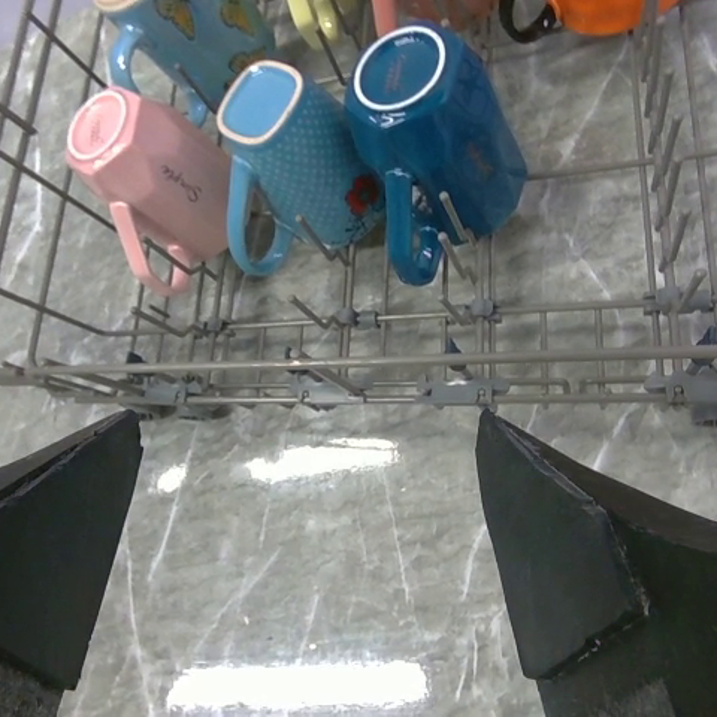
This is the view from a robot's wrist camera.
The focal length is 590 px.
What's the range from the camera to the pink cup at column 159, row 172? Roughly is fine. Depth: 0.36 m.
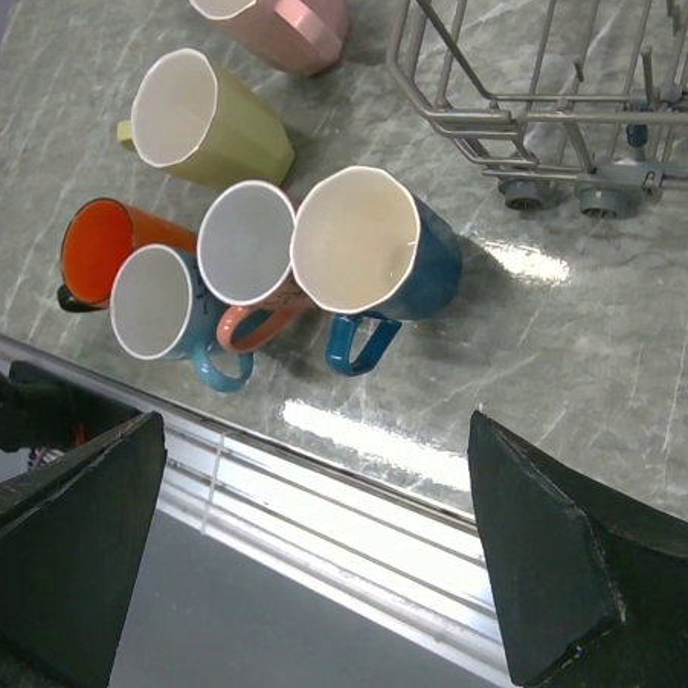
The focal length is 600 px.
What's the range from the camera to the yellow-green cup at column 238, row 148? Roughly is fine. Depth: 0.43 m.
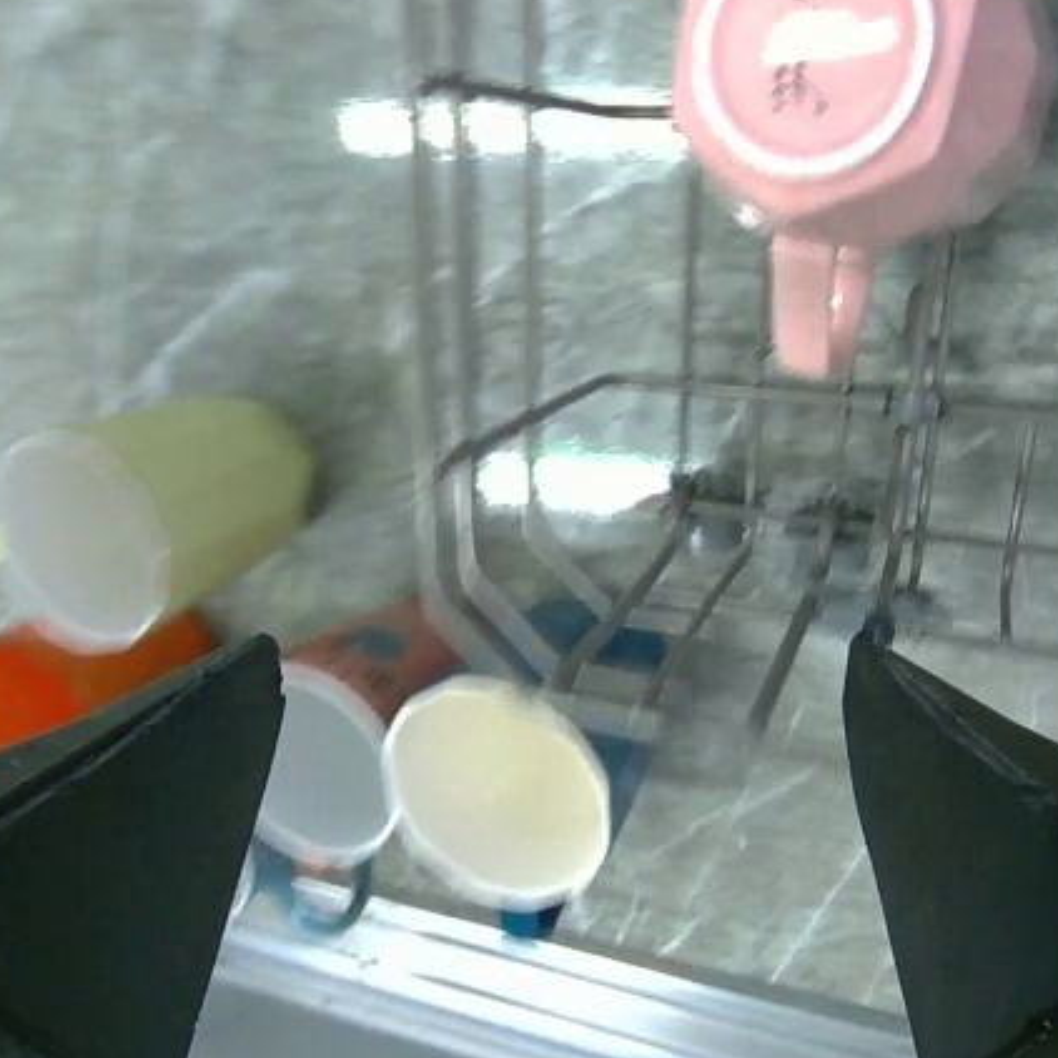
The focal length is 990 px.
What's the range from the camera to the pink cup at column 858, row 81? Roughly is fine. Depth: 0.19 m.
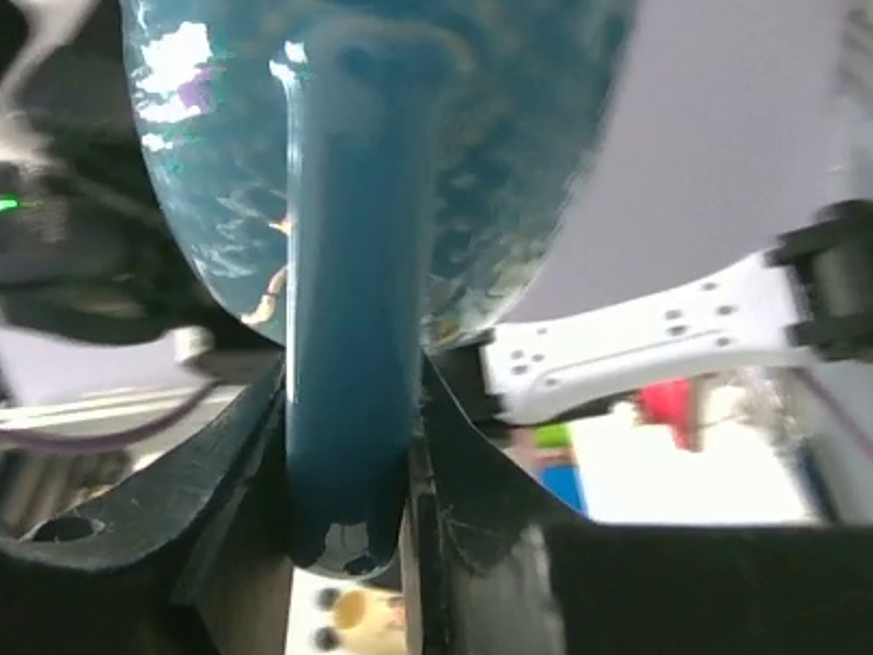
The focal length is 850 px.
What's the range from the camera to the handle at column 367, row 98? Roughly is fine. Depth: 0.09 m.
